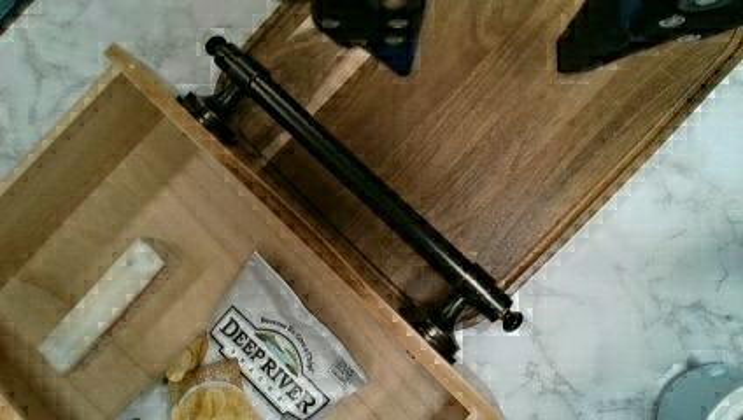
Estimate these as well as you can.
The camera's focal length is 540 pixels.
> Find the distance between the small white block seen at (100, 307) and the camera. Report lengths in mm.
404 millimeters.
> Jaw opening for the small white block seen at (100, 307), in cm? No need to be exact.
3 centimeters.
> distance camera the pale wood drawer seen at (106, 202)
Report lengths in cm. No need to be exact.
45 centimeters.
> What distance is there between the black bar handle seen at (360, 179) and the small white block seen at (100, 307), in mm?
217 millimeters.
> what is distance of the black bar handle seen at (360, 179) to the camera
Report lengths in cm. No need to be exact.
38 centimeters.
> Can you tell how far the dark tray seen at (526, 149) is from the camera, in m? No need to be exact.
0.44 meters.
